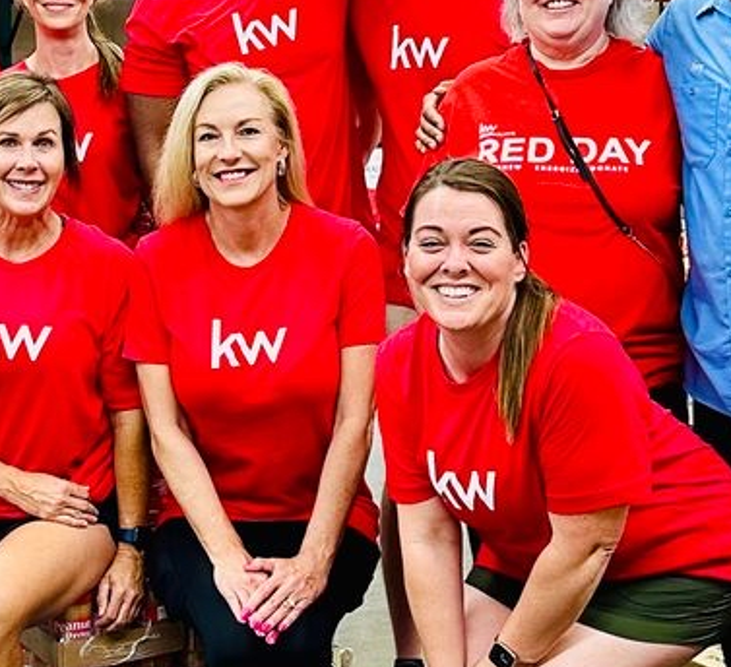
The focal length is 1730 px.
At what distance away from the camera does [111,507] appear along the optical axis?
3389 millimetres

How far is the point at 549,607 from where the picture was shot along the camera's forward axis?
2.82 m

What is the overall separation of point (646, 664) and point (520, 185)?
869 mm

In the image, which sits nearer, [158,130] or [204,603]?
[204,603]

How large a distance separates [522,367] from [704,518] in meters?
0.42

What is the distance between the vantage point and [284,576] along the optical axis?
3121 mm

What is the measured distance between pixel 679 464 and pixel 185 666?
1069 millimetres

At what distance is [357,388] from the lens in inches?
128

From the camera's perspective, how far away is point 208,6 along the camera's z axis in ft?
12.7

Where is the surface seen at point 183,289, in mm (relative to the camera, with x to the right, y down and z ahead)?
(-345, -83, 3264)

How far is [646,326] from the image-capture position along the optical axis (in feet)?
10.5

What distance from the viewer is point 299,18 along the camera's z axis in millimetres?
3869

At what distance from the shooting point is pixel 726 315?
304 cm

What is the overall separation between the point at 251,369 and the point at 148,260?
0.30m

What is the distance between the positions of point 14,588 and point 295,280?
77cm

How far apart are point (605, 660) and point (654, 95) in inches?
39.5

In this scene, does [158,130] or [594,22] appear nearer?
[594,22]

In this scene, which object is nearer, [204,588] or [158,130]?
[204,588]

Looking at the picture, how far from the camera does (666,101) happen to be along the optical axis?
3.14 m

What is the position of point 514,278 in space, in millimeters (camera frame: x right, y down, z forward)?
(239, -89, 2814)

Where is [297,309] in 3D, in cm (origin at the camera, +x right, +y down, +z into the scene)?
(-13, -5, 323)
